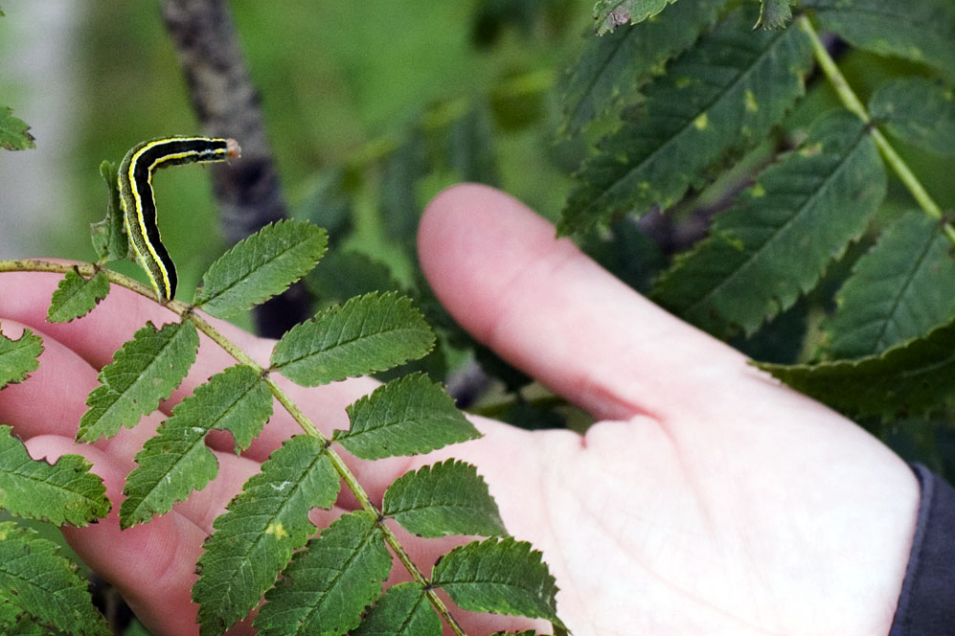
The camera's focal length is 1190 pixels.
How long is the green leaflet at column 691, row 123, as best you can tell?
~5.8 centimetres

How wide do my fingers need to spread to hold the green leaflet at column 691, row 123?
~1.9 centimetres

